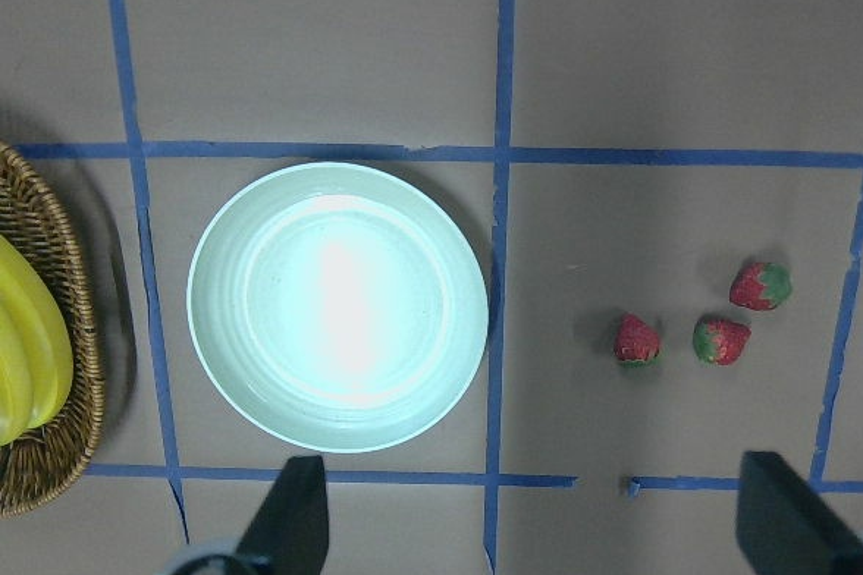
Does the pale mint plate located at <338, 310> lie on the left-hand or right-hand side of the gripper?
left
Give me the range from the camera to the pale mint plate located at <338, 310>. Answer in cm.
46.6
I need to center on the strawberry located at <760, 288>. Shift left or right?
right
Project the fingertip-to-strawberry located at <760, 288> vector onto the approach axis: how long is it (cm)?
28.4
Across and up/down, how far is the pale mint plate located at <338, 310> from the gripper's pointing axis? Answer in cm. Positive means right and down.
(-11.6, 2.7)
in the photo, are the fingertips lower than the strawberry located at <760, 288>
yes
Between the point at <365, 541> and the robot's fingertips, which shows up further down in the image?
the point at <365, 541>
